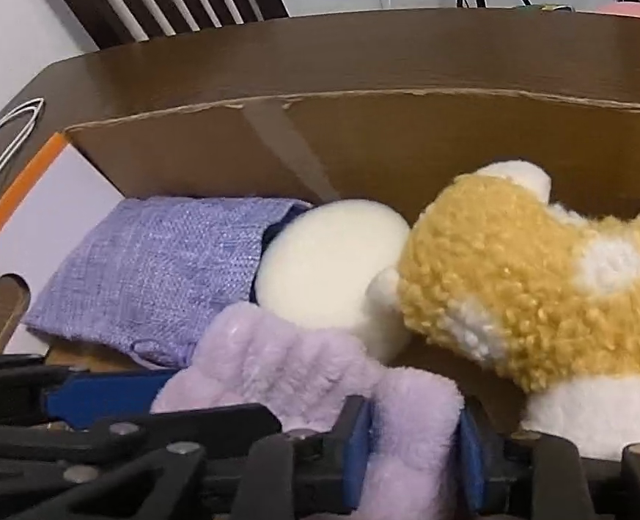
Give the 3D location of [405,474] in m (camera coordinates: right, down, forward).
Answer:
(0.019, 0.051, 0.123)

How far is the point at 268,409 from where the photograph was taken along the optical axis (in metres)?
0.15

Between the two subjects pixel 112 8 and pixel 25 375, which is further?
pixel 112 8

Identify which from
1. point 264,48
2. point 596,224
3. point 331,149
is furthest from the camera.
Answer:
point 264,48

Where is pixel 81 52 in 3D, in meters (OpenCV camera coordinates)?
(-0.373, -0.313, 0.736)

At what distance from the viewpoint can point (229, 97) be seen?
1.251ft

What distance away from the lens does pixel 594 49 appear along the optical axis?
0.920 feet

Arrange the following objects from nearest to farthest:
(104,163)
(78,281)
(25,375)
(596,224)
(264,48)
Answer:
(596,224) < (25,375) < (78,281) < (104,163) < (264,48)

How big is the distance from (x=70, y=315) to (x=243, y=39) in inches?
11.89

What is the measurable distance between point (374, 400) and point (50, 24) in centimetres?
78.3

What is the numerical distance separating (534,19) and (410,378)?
0.957 ft

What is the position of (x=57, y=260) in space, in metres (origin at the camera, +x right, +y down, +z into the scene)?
(-0.142, -0.001, 0.270)

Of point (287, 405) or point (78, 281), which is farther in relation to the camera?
point (78, 281)

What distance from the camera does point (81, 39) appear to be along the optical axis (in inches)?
28.77

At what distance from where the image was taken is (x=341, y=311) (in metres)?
0.18

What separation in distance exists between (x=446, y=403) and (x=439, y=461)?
15 millimetres

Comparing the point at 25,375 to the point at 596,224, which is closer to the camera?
the point at 596,224

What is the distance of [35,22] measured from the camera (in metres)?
0.66

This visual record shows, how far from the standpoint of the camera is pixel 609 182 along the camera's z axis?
0.16 meters

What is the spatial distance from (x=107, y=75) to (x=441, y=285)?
1.668 ft

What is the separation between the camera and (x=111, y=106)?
463mm

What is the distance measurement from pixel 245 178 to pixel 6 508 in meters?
0.18

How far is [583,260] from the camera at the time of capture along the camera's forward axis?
5.19 inches
